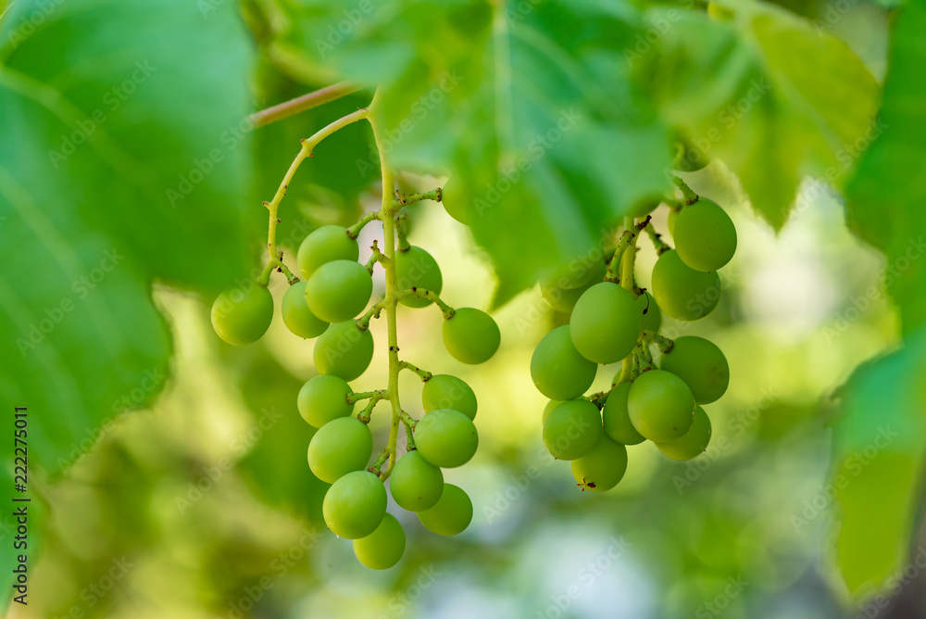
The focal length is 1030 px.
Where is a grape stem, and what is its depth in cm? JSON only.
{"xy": [285, 185], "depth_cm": 21.0}
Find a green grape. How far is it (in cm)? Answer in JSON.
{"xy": [605, 323], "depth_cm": 18.9}
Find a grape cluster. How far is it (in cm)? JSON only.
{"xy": [348, 359], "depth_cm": 21.7}
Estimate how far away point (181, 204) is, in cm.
14.5
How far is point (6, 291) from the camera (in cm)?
15.1
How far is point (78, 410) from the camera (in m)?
0.155
